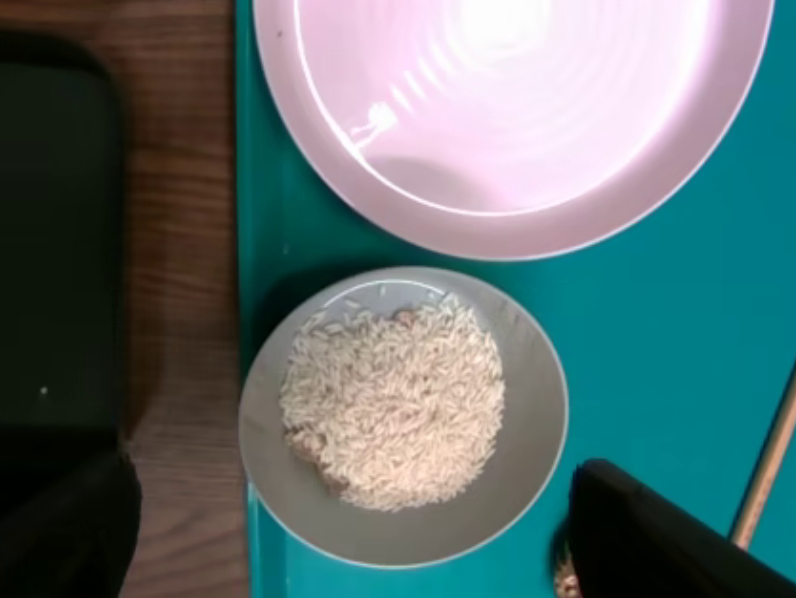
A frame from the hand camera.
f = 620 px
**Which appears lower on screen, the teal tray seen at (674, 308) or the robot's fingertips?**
The robot's fingertips

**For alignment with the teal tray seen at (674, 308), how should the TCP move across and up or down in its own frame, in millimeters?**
141 mm right, 66 mm down

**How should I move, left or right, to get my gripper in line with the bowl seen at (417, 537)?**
Right

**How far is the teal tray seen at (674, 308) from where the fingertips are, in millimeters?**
228 mm

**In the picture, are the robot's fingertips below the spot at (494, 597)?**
No

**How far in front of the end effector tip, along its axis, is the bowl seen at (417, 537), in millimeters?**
103 mm

